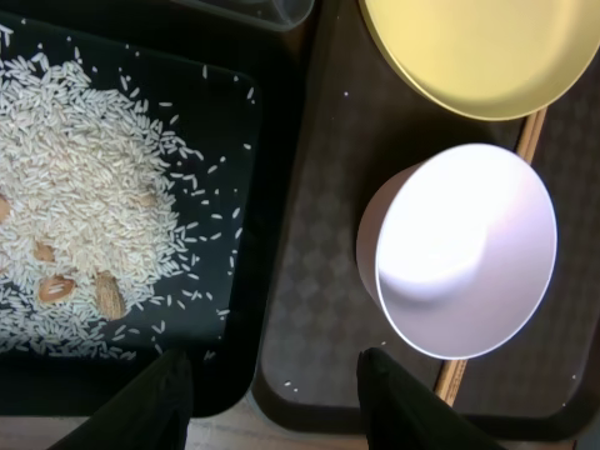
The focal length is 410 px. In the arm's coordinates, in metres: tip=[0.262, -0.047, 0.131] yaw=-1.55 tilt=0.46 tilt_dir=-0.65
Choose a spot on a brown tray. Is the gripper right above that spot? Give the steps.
Brown tray: pixel (534, 388)
Going straight down, the gripper lands at: (197, 260)
Gap right in the picture ≈ 0.255 m
Gap up in the picture ≈ -0.112 m
Picture right, in the arm's axes = (cos(yaw), sin(yaw)) = (cos(-1.55), sin(-1.55)) = (0.021, -1.000)
Picture up, in the arm's axes = (-sin(yaw), cos(yaw)) = (1.000, 0.021)
Move = gap right × picture right + gap up × picture up = 0.255 × (0.021, -1.000) + (-0.112) × (1.000, 0.021) = (-0.107, -0.257) m
New position = tip + move = (0.262, -0.047) + (-0.107, -0.257) = (0.155, -0.304) m
Length of the move = √((-0.107)² + (-0.257)²) = 0.278 m
Lined up (within 0.02 m)? 0.278 ≥ 0.02, so no
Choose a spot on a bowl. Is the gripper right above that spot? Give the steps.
Bowl: pixel (491, 55)
Going straight down, the gripper lands at: (197, 260)
Gap right in the picture ≈ 0.189 m
Gap up in the picture ≈ 0.126 m
Picture right, in the arm's axes = (cos(yaw), sin(yaw)) = (cos(-1.55), sin(-1.55)) = (0.021, -1.000)
Picture up, in the arm's axes = (-sin(yaw), cos(yaw)) = (1.000, 0.021)
Move = gap right × picture right + gap up × picture up = 0.189 × (0.021, -1.000) + 0.126 × (1.000, 0.021) = (0.130, -0.186) m
New position = tip + move = (0.262, -0.047) + (0.130, -0.186) = (0.392, -0.233) m
Length of the move = √(0.130² + (-0.186)²) = 0.227 m
Lined up (within 0.02 m)? 0.227 ≥ 0.02, so no
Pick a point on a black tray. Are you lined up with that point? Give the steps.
Black tray: pixel (23, 383)
Going straight down, the gripper lands at: (197, 260)
Gap right in the picture ≈ -0.086 m
Gap up in the picture ≈ -0.054 m
Picture right, in the arm's axes = (cos(yaw), sin(yaw)) = (cos(-1.55), sin(-1.55)) = (0.021, -1.000)
Picture up, in the arm's axes = (-sin(yaw), cos(yaw)) = (1.000, 0.021)
Move = gap right × picture right + gap up × picture up = -0.086 × (0.021, -1.000) + (-0.054) × (1.000, 0.021) = (-0.056, 0.085) m
New position = tip + move = (0.262, -0.047) + (-0.056, 0.085) = (0.206, 0.038) m
Length of the move = √((-0.056)² + 0.085²) = 0.102 m
Lined up (within 0.02 m)? 0.102 ≥ 0.02, so no
